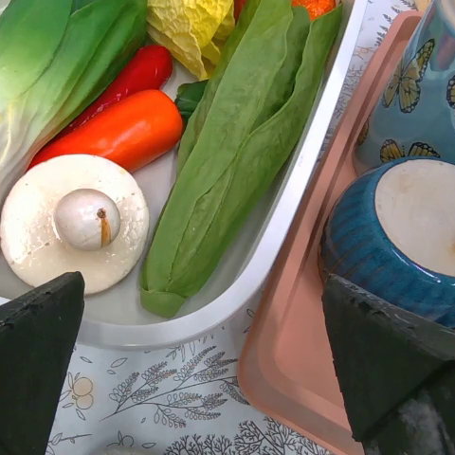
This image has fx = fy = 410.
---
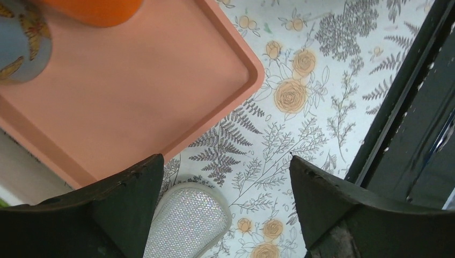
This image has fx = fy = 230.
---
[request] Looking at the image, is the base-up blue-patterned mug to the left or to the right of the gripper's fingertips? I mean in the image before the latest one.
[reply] right
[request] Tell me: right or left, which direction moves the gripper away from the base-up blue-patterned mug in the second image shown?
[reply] right
